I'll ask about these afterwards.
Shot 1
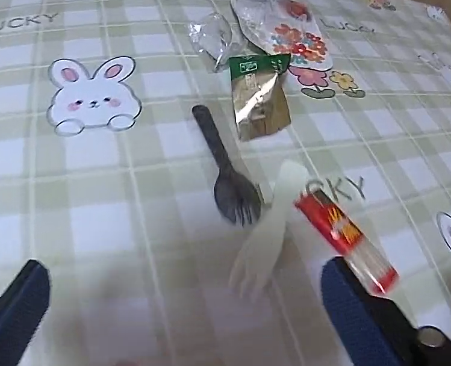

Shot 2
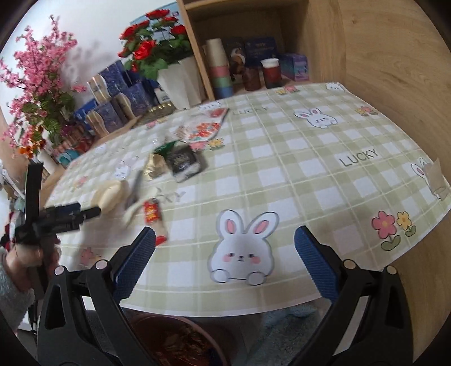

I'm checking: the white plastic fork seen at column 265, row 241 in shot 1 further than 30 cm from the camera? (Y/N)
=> N
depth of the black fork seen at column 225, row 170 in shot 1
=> approximately 24.7 cm
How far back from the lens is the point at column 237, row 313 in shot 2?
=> approximately 13.3 cm
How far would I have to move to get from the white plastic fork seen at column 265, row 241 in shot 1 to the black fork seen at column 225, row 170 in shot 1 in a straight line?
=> approximately 5.6 cm
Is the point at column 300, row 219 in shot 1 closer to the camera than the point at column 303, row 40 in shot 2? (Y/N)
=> Y
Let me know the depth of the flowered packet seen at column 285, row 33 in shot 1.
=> approximately 38.1 cm
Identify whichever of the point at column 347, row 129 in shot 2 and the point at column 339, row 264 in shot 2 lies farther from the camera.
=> the point at column 347, row 129 in shot 2
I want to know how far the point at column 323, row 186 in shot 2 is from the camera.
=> approximately 20.9 cm
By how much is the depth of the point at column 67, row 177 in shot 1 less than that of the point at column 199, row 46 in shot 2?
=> 20.4 cm
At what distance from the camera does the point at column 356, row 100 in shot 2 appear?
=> approximately 36.1 cm
